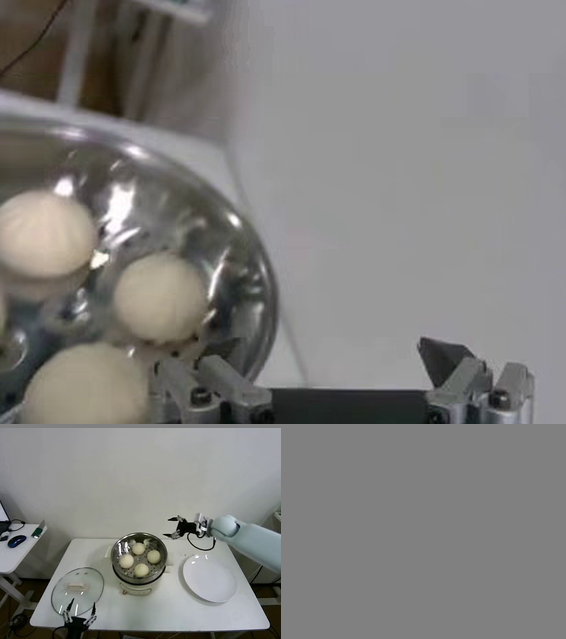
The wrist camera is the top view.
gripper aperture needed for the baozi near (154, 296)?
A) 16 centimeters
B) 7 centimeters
B)
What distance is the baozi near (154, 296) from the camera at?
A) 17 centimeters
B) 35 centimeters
B)
